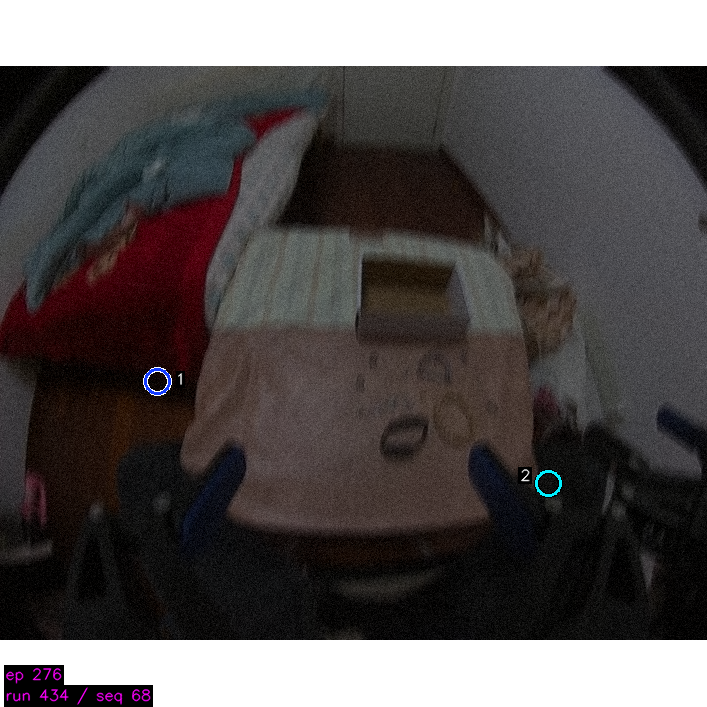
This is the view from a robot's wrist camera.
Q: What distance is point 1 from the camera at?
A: Around 84.5 cm.
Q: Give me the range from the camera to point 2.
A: Around 31.2 cm.
